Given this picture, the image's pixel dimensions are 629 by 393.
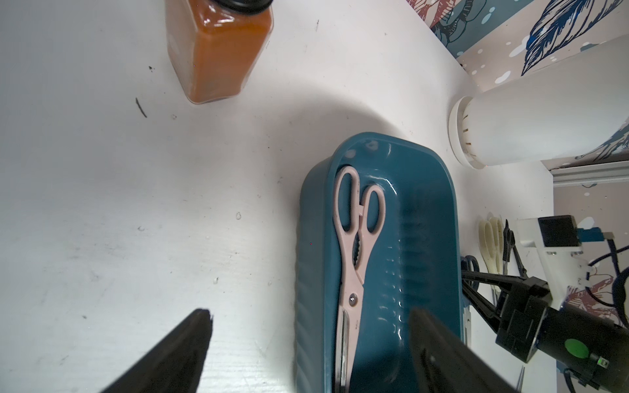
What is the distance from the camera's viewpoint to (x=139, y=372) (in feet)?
0.20

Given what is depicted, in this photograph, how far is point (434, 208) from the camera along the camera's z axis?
0.787 feet

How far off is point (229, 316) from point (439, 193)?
228mm

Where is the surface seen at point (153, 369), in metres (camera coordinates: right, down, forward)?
(-0.045, 0.047, 0.063)

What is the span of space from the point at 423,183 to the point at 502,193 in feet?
1.14

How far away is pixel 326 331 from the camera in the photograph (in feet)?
0.46

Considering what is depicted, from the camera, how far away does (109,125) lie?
144 millimetres

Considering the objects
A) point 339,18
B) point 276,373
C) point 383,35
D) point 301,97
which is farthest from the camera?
point 383,35

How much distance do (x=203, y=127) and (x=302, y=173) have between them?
92 millimetres

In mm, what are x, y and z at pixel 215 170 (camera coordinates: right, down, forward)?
(-75, -16, 174)

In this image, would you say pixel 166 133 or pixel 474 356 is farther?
pixel 166 133

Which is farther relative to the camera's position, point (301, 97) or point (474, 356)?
point (301, 97)

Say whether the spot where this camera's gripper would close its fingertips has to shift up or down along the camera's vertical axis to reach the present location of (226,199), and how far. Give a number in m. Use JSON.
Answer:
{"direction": "up", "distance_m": 0.045}

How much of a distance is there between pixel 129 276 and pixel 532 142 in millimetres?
444

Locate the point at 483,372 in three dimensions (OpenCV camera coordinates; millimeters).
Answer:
(48, 47, 61)

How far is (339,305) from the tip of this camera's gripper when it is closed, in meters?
0.13

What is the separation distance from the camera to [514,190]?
0.49 m

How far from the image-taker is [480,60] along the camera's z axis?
0.44 meters

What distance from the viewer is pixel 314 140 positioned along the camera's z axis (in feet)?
0.74

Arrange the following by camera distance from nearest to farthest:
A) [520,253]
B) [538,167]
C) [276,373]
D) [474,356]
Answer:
[474,356] → [276,373] → [520,253] → [538,167]

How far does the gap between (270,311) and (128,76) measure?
0.20m

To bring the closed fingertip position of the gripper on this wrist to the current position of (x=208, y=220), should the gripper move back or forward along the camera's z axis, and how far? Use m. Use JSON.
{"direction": "forward", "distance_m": 0.074}

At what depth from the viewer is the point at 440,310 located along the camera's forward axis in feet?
0.75

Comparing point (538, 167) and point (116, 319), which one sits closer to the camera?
point (116, 319)

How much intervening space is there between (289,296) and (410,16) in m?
0.41

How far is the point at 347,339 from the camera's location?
211 millimetres

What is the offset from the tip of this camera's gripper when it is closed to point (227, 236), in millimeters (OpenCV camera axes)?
(-66, -17, 79)
